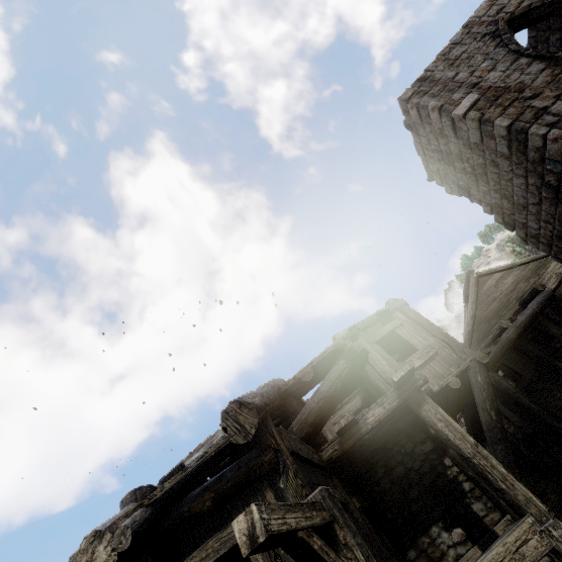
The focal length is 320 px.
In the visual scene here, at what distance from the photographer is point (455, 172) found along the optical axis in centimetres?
1151

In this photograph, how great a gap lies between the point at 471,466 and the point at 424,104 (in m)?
9.55

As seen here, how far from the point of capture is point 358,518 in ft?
19.1

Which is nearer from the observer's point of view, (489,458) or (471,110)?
(489,458)

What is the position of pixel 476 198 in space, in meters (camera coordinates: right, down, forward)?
(7.28, -3.04, 11.94)

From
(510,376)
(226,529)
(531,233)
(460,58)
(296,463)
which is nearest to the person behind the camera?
(226,529)

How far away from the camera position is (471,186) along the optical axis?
11501mm

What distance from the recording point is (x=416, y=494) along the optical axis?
744 cm

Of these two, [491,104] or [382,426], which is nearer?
[382,426]

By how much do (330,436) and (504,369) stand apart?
1391cm

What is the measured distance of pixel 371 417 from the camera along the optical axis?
6625 mm

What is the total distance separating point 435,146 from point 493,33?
318 cm

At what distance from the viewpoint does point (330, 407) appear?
7.11 meters

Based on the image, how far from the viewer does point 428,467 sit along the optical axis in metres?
7.66

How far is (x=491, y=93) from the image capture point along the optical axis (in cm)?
855

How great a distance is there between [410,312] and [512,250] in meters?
57.8

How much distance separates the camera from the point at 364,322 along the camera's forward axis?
1046 cm

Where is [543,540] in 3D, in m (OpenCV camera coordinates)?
(3.88, 3.83, 4.76)

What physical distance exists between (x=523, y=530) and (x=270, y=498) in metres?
3.96

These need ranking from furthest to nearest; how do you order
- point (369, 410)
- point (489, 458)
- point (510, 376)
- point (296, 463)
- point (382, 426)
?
point (510, 376)
point (382, 426)
point (369, 410)
point (489, 458)
point (296, 463)

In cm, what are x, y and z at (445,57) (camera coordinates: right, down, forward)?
(510, -691, 996)

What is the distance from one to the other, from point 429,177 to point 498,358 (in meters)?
8.14

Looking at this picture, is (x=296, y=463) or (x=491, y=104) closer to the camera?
(x=296, y=463)
